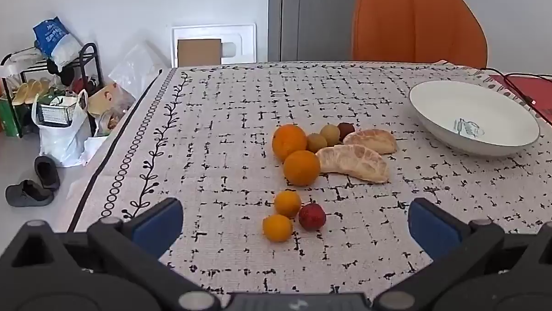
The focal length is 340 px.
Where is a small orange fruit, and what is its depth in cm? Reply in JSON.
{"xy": [276, 226], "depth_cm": 28.0}
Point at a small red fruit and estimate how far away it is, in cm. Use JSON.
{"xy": [312, 215], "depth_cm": 29.1}
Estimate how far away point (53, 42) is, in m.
1.471
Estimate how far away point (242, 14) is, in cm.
179.1
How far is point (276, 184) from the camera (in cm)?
35.5
